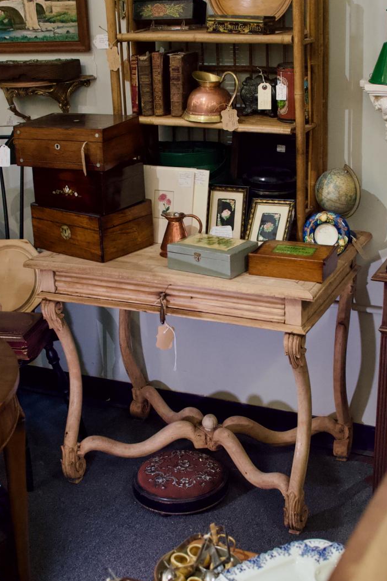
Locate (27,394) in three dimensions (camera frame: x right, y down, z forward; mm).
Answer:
(-865, 539, 3636)

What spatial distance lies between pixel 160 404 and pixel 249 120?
1345 mm

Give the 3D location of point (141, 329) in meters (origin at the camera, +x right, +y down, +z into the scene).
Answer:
(-0.25, 0.19, 3.36)

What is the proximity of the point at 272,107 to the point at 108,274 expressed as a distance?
0.85m

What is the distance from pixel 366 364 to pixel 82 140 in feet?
4.82

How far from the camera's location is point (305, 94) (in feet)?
8.10

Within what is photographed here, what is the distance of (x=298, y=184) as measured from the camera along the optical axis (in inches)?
94.9

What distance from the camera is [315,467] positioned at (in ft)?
9.62

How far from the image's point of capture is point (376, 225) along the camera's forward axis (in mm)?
2731

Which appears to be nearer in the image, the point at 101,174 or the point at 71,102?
the point at 101,174

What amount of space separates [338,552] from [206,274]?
3.67ft

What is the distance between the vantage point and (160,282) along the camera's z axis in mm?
2401

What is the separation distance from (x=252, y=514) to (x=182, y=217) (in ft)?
3.78

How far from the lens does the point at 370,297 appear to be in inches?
112

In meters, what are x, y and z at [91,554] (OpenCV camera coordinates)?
(-0.36, 0.94, 2.47)

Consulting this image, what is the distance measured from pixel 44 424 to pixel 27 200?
43.0 inches

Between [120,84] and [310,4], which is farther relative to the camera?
[120,84]

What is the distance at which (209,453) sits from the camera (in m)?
3.06

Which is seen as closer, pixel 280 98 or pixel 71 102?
pixel 280 98

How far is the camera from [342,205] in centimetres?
256

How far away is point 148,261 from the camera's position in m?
2.54
